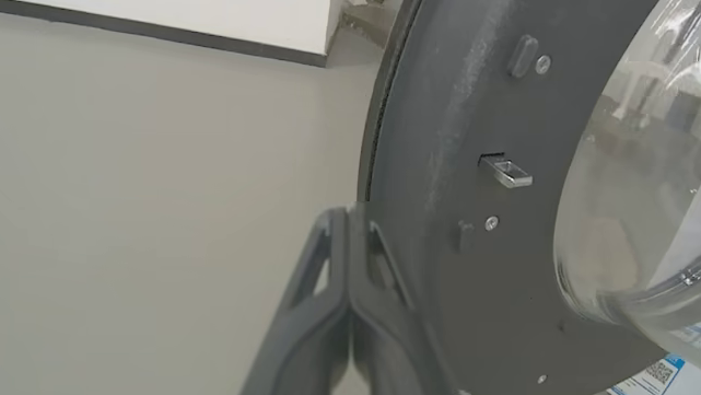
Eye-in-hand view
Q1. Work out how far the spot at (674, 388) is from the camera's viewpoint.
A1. 0.645 m or so.

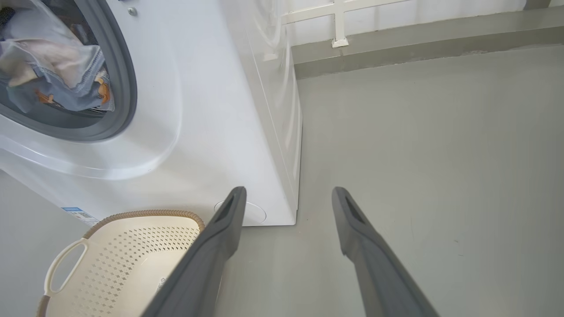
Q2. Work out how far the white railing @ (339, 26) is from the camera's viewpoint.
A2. 0.858 m or so.

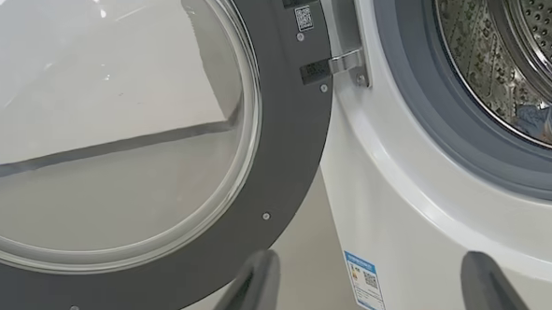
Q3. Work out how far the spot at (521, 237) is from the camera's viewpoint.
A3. 0.402 m or so.

